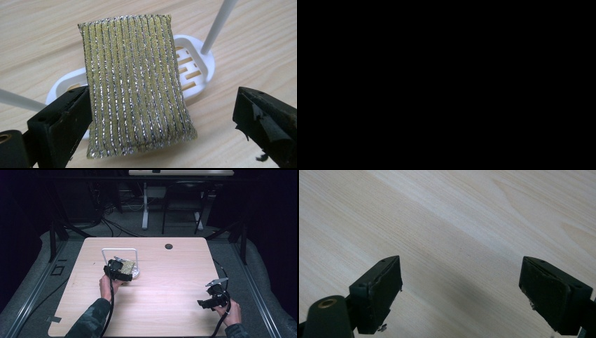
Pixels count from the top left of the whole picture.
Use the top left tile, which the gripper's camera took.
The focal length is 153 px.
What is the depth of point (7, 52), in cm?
19.3
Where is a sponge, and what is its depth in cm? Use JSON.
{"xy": [135, 84], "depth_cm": 12.9}
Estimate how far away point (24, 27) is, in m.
0.206
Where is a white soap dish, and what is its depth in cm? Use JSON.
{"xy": [198, 66], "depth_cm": 16.0}
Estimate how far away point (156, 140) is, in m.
0.117
